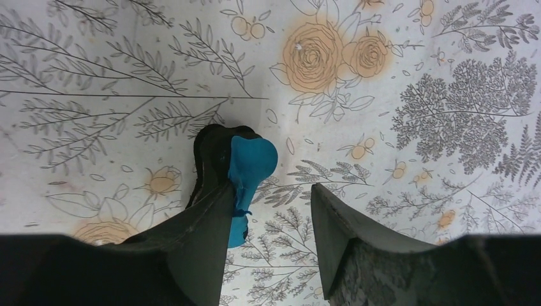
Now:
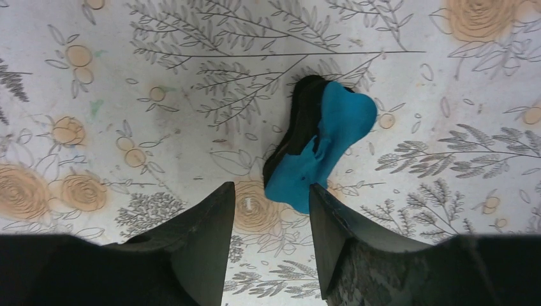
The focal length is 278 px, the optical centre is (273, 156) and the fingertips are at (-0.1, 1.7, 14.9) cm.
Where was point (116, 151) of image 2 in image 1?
out of view
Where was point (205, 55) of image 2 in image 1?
[30, 92]
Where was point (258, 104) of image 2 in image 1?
[102, 145]
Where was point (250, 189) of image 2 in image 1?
[101, 230]
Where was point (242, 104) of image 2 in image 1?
[84, 145]
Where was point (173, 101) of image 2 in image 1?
out of view
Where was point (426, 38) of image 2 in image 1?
[268, 87]
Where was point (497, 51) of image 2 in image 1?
[327, 101]
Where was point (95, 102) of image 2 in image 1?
out of view
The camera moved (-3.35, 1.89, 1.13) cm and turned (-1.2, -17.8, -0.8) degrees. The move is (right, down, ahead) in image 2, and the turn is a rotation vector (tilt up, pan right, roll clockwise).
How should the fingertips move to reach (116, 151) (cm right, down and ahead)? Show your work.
In image 1: out of view, so can't triangulate
Depth by eye ≈ 16.3 cm
Right of the camera = (x - centre x) × depth / focal length = (116 - 273) × 16.3 / 278 = -9.2 cm
Down from the camera = (y - centre y) × depth / focal length = (151 - 156) × 16.3 / 278 = -0.3 cm
From the fingertips = (right, down, depth) - fingertips = (-9.2, -0.3, 16.3) - (-0.1, 1.7, 14.9) = (-9.1, -2.0, 1.4) cm
Between the fingers? no
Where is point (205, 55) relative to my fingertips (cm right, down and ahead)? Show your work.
In image 1: (30, 92)
Lens distortion: small
Without the rotation = (30, 92) rotated by (1.2, 17.8, 0.8) degrees = (153, 96)
Parallax in x = 153 - 205 = -52 px
Pixels from centre = 153 - 273 = -120 px
Depth = (focal length × move right - pixels from centre × move ahead) / parallax = (278 × (-3.35) - (-120) × 1.13) / (-52) = (-931.3 - (-135.6)) / (-52) = -795.7 / (-52) = 15.3 cm
Right of the camera = (x - centre x) × depth / focal length = (205 - 273) × 15.3 / 278 = -3.7 cm
Down from the camera = (y - centre y) × depth / focal length = (55 - 156) × 15.3 / 278 = -5.6 cm
From the fingertips = (right, down, depth) - fingertips = (-3.7, -5.6, 15.3) - (-0.1, 1.7, 14.9) = (-3.6, -7.3, 0.4) cm
Between the fingers? no
